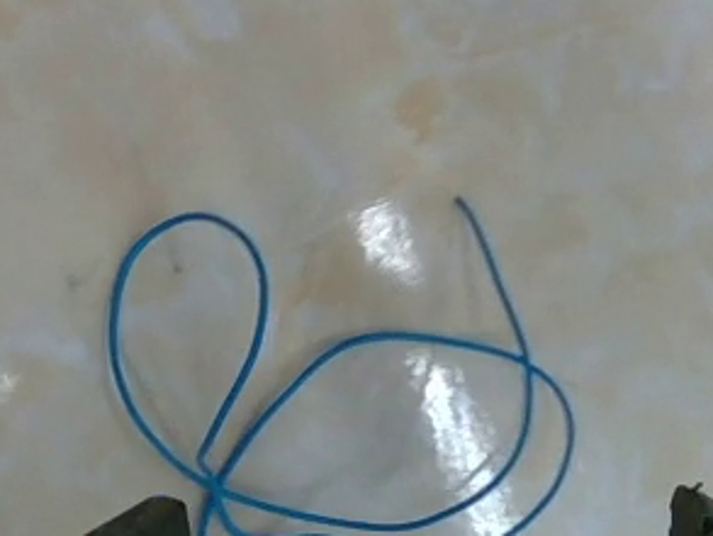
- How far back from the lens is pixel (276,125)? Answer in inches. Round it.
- Around 9 in.
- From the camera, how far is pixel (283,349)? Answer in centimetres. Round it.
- Around 24 cm.
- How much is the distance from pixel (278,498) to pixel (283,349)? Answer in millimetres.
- Around 37 mm.
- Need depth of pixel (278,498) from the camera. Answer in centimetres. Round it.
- Around 23 cm.
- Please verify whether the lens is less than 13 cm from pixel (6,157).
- No.
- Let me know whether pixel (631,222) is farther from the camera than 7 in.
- Yes.
